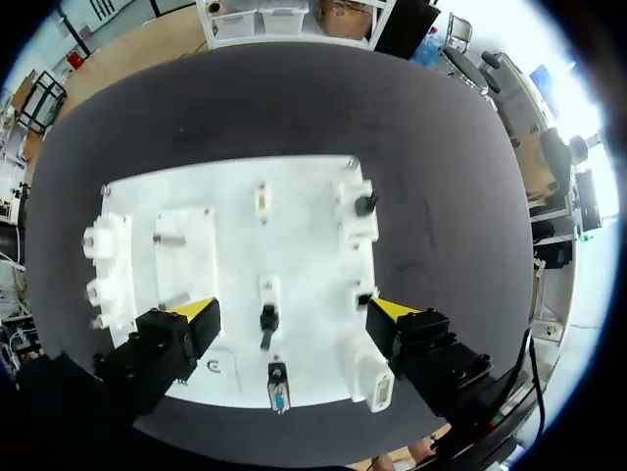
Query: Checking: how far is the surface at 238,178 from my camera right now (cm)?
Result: 17.8 cm.
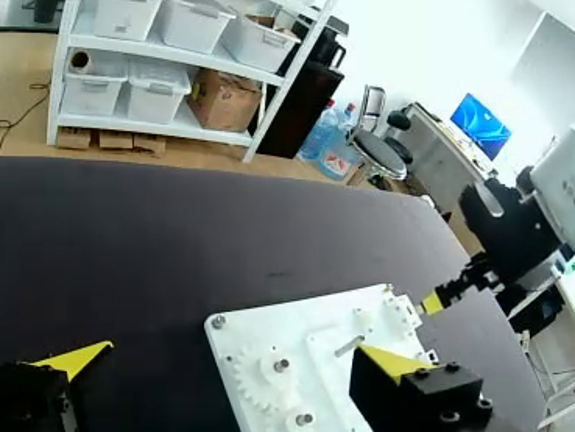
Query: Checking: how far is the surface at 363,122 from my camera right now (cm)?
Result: 163.4 cm.
